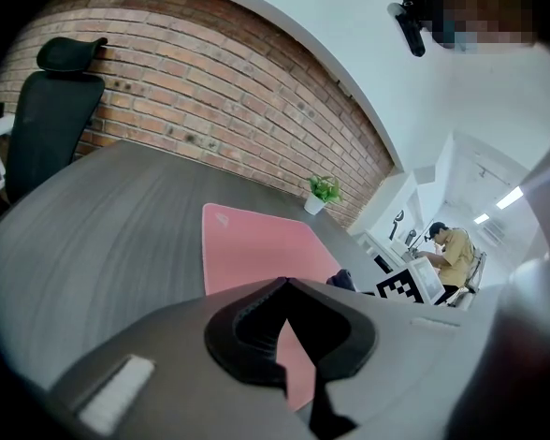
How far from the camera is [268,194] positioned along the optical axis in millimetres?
665

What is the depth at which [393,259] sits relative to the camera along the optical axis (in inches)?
35.49

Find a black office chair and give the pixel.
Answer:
(46,108)

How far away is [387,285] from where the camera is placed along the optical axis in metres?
0.150

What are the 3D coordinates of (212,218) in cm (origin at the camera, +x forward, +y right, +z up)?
(33.5, -15.3, 0.2)

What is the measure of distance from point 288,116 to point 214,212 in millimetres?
563

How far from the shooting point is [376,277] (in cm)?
49.0

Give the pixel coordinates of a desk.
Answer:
(153, 210)

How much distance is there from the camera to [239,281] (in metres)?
0.240

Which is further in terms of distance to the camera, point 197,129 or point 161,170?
point 197,129

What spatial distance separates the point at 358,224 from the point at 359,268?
0.989 m

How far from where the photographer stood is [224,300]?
0.073 meters

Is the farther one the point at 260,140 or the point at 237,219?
the point at 260,140

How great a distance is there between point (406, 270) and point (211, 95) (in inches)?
29.88

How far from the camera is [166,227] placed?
0.245 m

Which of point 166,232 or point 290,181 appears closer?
point 166,232

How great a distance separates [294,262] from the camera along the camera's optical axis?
0.351 m

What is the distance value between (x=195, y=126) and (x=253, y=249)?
55.3 centimetres

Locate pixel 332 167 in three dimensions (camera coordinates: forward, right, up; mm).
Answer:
(841, 376, 347)
